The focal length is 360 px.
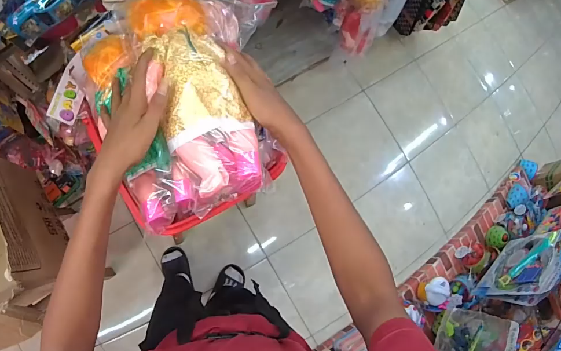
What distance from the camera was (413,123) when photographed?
166.8 cm

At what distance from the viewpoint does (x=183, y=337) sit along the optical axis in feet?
1.49

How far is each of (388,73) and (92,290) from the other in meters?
1.61

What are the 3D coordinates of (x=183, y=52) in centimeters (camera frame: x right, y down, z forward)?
(-11.8, -15.6, 41.9)

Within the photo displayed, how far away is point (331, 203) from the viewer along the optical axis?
420mm

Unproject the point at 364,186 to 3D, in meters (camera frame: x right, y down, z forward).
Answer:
(0.369, 0.047, 1.536)

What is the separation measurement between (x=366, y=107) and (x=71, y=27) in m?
1.29

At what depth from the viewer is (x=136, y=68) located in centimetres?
40.0

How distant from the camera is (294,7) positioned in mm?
1584

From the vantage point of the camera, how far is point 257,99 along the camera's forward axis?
42.6cm

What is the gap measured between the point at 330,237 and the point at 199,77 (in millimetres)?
249

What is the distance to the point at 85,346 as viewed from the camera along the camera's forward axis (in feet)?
1.08

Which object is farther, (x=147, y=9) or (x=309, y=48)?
(x=309, y=48)

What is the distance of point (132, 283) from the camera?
136.1 cm

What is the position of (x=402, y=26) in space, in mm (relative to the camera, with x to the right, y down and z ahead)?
(600, -669, 1491)

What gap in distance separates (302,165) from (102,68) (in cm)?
32.1

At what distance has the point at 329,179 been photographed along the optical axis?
42.0 cm

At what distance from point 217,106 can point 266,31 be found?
1.29 m

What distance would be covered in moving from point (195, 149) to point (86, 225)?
0.15 m
